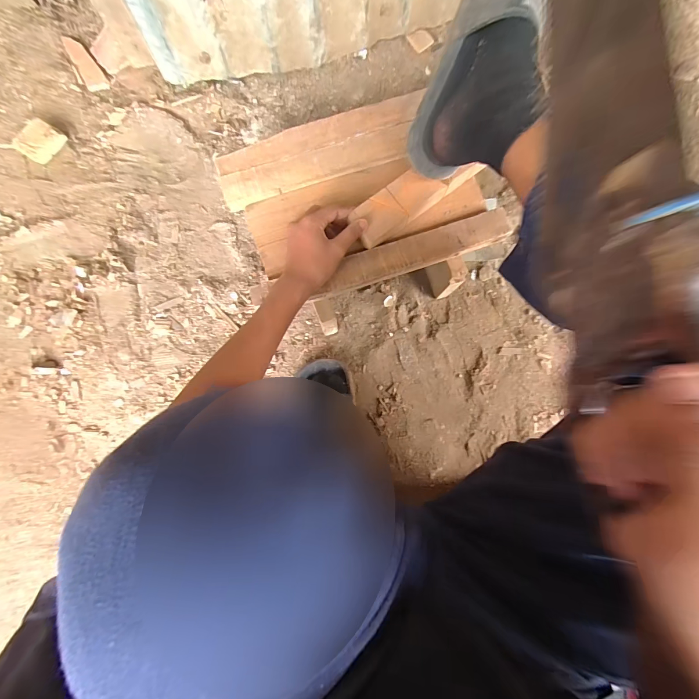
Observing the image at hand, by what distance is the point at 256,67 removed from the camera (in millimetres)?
581

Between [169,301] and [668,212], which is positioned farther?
[169,301]

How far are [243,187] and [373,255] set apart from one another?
20.1 centimetres

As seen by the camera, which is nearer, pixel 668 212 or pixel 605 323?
pixel 668 212

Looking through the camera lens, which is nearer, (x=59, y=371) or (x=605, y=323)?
(x=605, y=323)

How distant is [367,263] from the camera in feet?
1.50

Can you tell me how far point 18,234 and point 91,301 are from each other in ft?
0.59

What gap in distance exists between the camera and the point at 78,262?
0.57m

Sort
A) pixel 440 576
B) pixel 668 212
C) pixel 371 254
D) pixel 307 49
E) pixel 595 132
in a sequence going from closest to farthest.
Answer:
pixel 668 212 → pixel 595 132 → pixel 440 576 → pixel 371 254 → pixel 307 49

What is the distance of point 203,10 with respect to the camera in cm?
49.3

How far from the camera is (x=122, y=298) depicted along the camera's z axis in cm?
57.3

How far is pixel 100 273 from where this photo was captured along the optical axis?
0.56 meters

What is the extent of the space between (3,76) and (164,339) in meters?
0.55

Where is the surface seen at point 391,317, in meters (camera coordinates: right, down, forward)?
(0.070, -0.055, 0.580)

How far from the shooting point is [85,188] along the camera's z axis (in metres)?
0.59

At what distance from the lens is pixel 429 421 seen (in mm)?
568

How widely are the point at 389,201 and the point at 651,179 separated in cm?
34.9

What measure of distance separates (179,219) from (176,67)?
23.6 centimetres

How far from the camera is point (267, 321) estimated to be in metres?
0.36

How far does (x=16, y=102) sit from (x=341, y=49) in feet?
1.89

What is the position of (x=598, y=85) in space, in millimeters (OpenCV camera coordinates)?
(108, -114, 148)

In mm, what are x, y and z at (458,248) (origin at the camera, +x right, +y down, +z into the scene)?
(149, -139, 469)

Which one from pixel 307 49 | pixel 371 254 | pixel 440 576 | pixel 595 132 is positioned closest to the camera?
pixel 595 132
